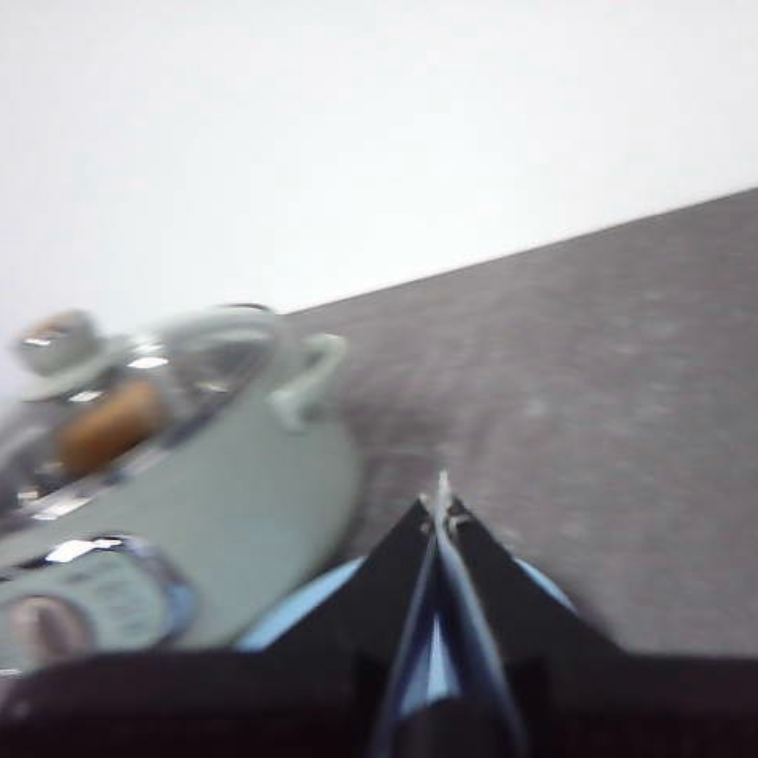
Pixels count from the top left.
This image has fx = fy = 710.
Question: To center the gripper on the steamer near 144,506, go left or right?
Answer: left

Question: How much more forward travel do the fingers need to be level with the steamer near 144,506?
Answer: roughly 18.3 cm

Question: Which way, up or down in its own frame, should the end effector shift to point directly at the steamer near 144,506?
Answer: down

